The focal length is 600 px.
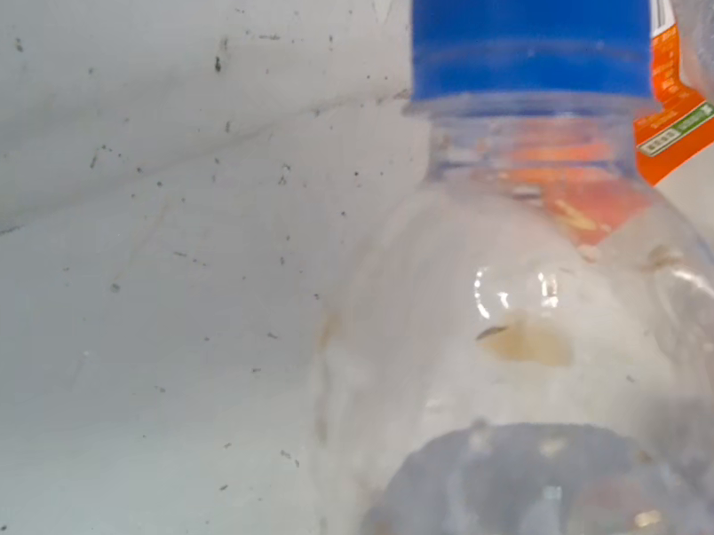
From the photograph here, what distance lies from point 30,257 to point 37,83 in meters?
0.044

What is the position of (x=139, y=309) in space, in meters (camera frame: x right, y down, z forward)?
(-0.055, 0.010, 0.191)

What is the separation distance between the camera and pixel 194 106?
194mm

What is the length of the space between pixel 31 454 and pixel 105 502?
0.070 ft

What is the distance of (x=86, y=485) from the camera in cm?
18.9

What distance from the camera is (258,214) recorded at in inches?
7.63

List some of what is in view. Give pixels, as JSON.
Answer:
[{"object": "blue-capped clear bottle", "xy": [535, 312]}]

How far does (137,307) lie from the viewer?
0.191m

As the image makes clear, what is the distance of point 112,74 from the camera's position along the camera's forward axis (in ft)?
0.634

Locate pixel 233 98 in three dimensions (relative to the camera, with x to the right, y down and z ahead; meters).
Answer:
(-0.034, -0.047, 0.194)

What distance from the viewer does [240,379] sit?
7.54 inches

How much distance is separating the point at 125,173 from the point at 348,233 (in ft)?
0.201

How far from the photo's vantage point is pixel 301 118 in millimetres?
195

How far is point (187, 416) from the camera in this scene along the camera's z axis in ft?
0.626

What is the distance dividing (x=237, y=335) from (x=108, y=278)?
0.117 feet
